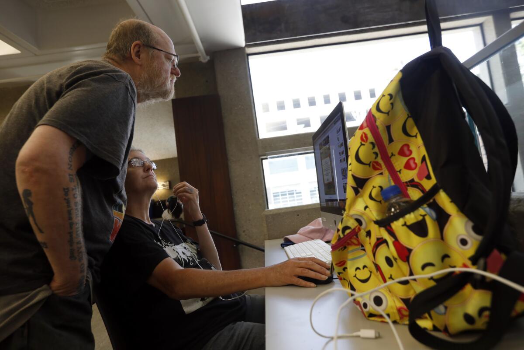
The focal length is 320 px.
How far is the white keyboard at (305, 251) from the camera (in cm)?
136.6
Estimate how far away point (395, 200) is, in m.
0.61
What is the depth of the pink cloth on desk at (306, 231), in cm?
180.8
